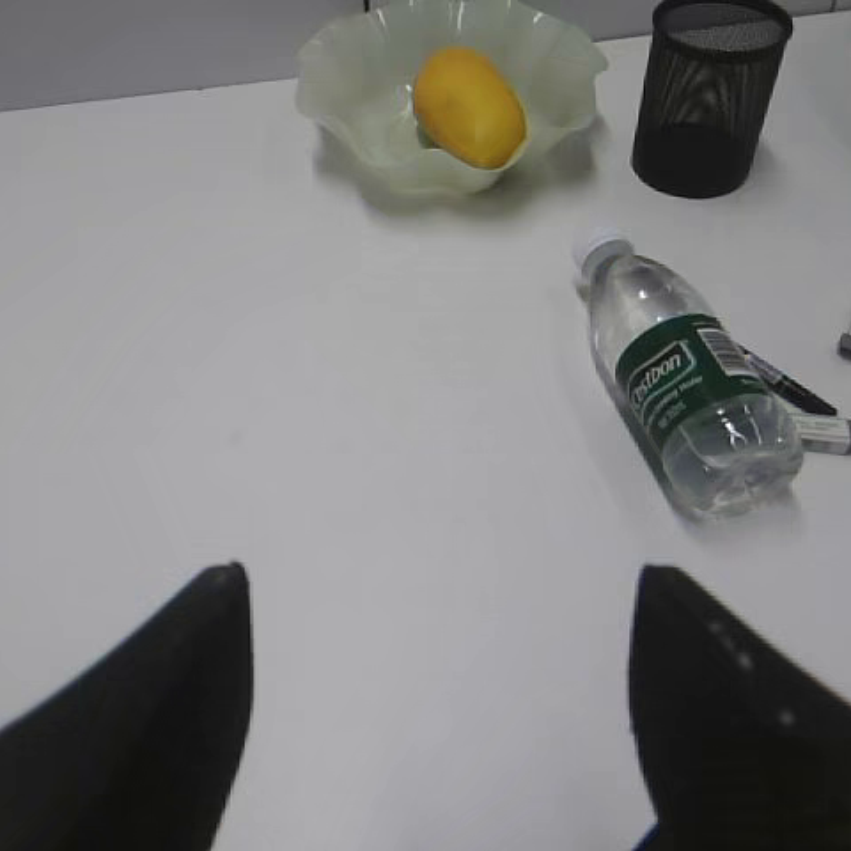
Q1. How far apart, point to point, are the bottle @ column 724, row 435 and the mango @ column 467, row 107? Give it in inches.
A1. 11.4in

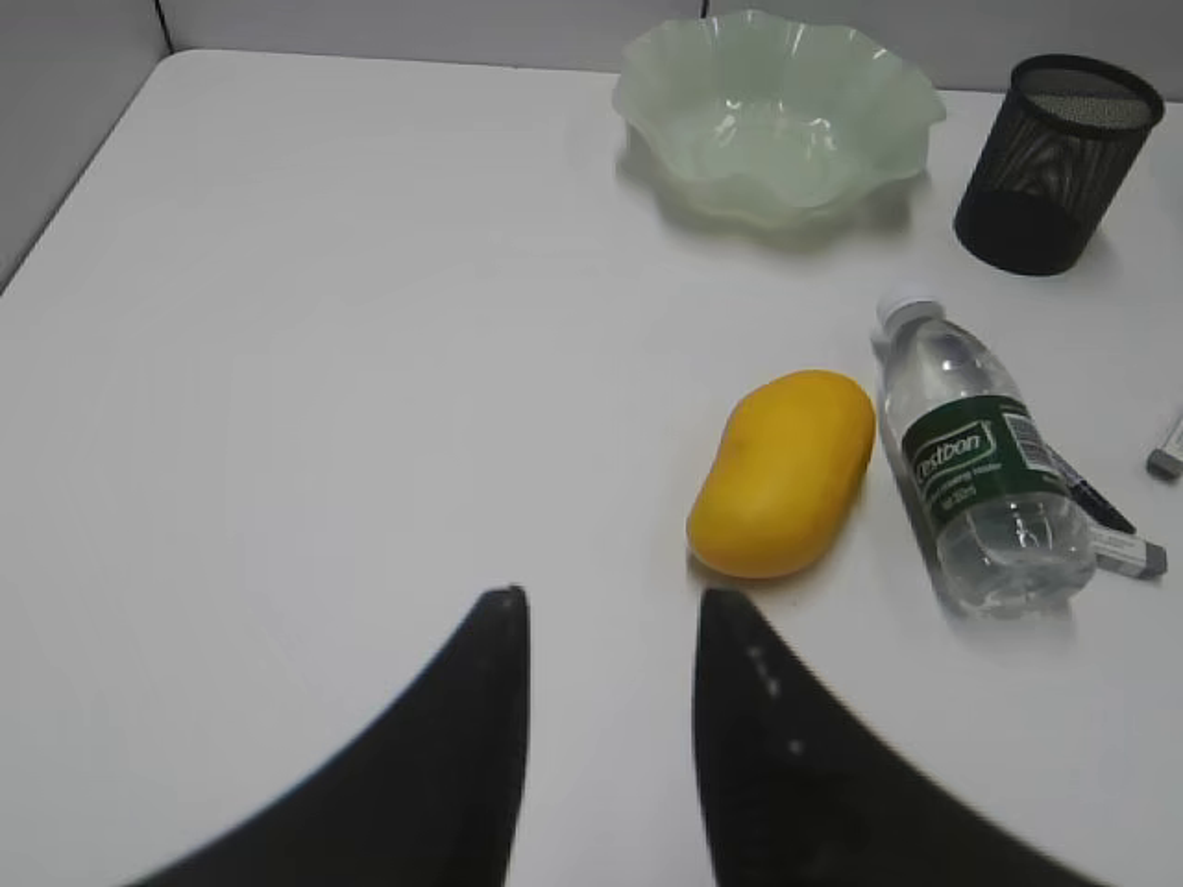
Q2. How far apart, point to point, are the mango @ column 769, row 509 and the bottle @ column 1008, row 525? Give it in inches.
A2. 3.7in

